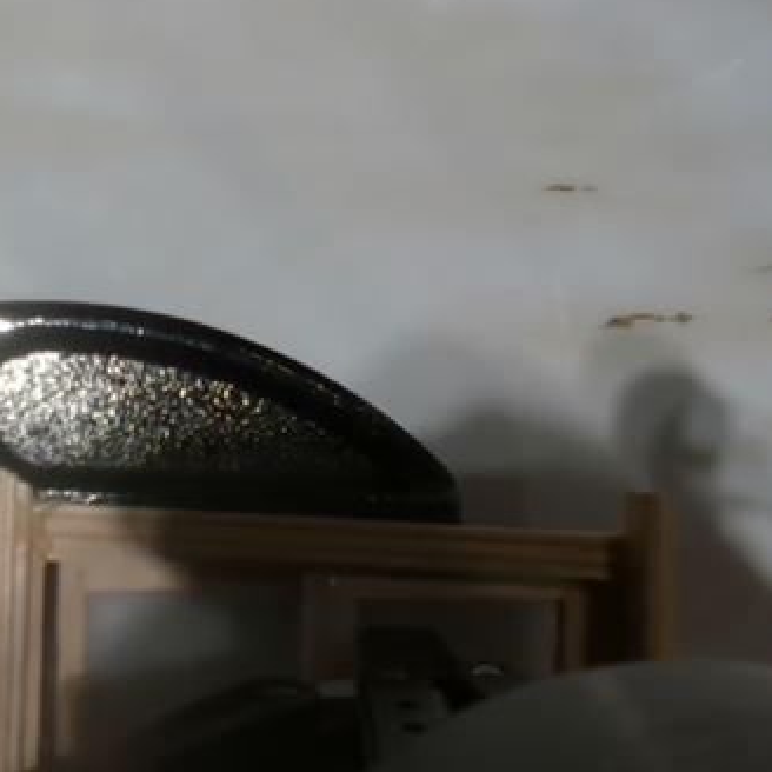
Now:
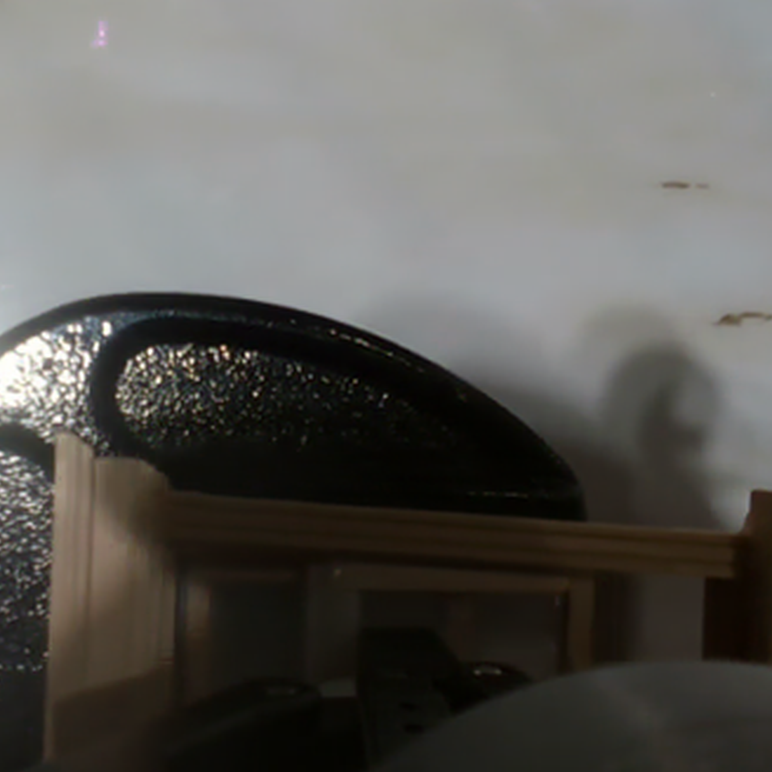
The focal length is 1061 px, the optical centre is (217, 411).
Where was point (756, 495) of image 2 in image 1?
[631, 496]
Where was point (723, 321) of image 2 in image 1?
[612, 323]
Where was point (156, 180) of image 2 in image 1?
[31, 188]
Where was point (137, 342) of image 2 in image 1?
[6, 351]
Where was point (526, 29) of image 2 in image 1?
[406, 35]
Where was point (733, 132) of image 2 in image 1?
[618, 136]
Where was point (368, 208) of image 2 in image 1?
[249, 214]
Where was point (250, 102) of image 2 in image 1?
[127, 110]
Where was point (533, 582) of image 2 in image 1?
[406, 587]
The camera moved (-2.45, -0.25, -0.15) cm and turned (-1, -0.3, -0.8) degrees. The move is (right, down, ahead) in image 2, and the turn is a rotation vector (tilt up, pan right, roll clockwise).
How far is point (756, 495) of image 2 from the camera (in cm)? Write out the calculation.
Same point in image 1: (631, 496)
Lens distortion: small
Without the rotation = (631, 496) rotated by (1, 0.3, 0.8) degrees = (636, 483)
Disparity in x = 636 − 756 = -120 px
Pixels from centre = 636 − 217 = 419 px
Depth = (focal length × move right − pixels from centre × move ahead) ÷ disparity = (1061 × (-2.45) − 419 × (-0.15)) ÷ (-120) = (-2599.45 − (-62.85)) ÷ (-120) = -2536.6 ÷ (-120) = 21.1 cm
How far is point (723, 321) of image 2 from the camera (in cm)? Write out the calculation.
Same point in image 1: (612, 323)
Lens distortion: small
Without the rotation = (612, 323) rotated by (1, 0.3, 0.8) degrees = (620, 310)
Disparity in x = 620 − 723 = -103 px
Pixels from centre = 620 − 217 = 403 px
Depth = (focal length × move right − pixels from centre × move ahead) ÷ disparity = (1061 × (-2.45) − 403 × (-0.15)) ÷ (-103) = (-2599.45 − (-60.45)) ÷ (-103) = -2539 ÷ (-103) = 24.7 cm
